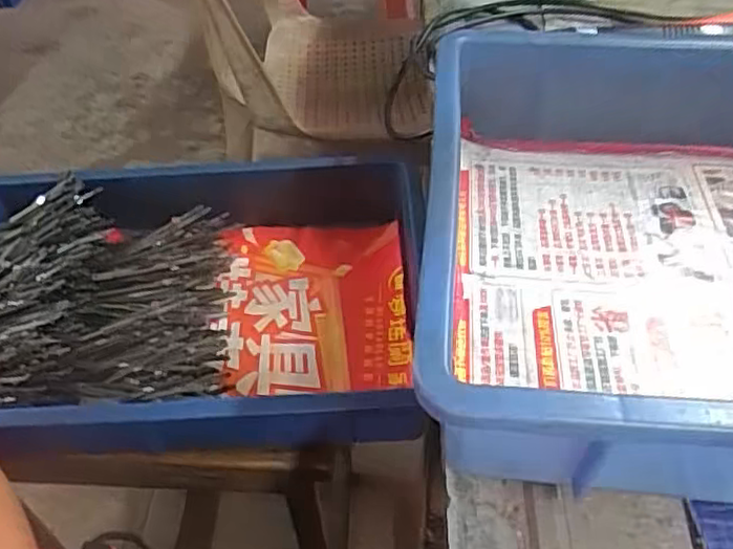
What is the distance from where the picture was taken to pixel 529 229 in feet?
1.36

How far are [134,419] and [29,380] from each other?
4.44 inches

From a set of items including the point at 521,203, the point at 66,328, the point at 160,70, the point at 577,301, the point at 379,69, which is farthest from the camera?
the point at 160,70

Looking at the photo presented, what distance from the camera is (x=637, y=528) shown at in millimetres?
290

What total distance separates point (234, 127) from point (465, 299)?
74.9 centimetres

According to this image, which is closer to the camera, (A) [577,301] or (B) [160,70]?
(A) [577,301]

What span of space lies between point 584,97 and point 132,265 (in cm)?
41.5

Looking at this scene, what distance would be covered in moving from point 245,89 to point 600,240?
599mm

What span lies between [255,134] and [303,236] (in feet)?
1.03

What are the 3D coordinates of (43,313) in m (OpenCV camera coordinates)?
(-0.260, 0.032, 0.528)

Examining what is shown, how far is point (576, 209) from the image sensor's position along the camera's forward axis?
42.7 cm

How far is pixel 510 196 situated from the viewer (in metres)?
0.44

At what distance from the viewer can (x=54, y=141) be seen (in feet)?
5.60

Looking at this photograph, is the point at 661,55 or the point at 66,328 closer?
the point at 661,55

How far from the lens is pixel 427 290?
274 mm

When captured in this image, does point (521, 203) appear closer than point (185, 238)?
Yes

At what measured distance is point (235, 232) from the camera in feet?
2.20

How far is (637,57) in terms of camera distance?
0.45 metres

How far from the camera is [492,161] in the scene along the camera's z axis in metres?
0.46

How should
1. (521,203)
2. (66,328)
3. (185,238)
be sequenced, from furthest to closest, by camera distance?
(185,238)
(66,328)
(521,203)

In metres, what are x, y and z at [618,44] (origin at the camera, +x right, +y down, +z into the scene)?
(0.161, -0.148, 0.439)

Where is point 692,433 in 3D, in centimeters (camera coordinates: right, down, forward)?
(11.2, 5.4, 23.6)

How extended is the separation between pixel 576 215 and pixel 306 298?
0.898ft
